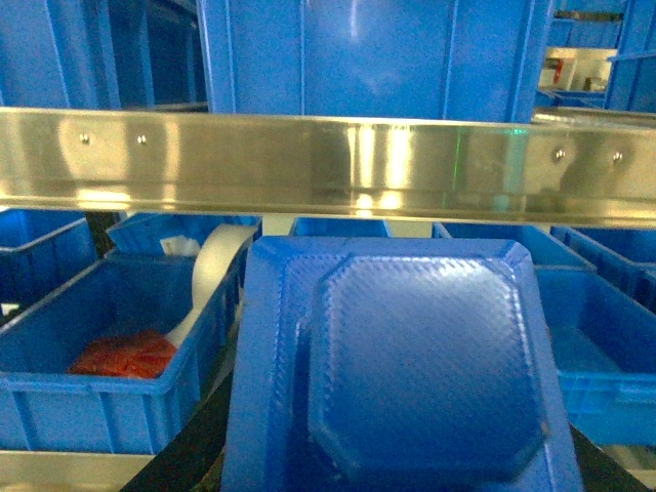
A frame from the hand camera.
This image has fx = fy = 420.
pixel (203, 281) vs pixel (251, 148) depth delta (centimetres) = 61
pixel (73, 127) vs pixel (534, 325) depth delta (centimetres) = 31
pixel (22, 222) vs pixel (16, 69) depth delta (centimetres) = 82
